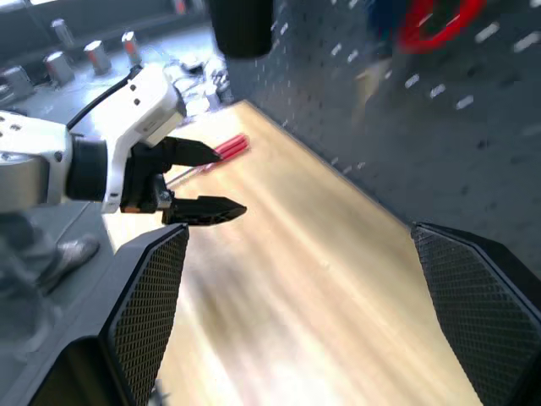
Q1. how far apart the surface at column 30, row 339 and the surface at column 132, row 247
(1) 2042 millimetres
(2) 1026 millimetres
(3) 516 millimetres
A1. 2

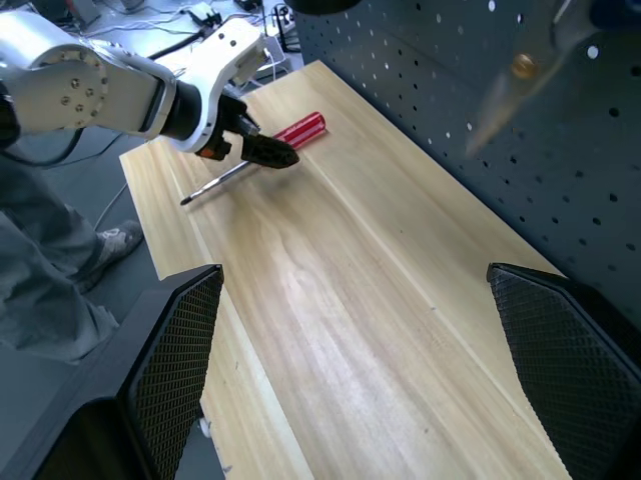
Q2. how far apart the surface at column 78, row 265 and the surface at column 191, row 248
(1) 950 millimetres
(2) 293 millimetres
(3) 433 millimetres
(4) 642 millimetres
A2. 1

